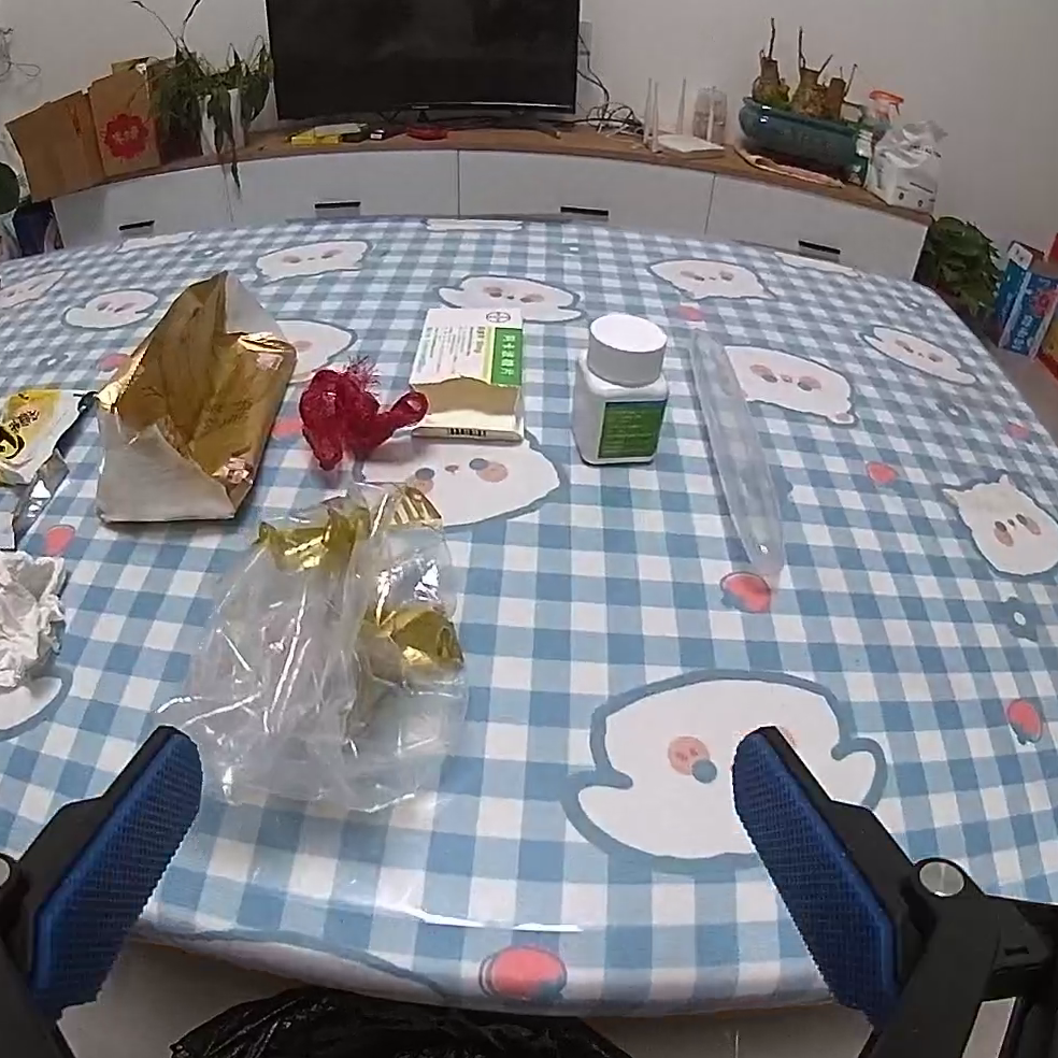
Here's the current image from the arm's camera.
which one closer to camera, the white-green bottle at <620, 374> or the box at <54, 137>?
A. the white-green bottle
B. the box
A
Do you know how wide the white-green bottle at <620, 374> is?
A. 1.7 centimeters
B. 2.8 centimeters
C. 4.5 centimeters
C
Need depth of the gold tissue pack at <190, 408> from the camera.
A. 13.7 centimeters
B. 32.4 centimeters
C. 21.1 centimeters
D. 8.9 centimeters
B
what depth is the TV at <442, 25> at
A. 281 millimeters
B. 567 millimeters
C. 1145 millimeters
C
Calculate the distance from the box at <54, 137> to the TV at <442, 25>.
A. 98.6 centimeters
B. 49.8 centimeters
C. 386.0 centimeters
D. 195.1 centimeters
A
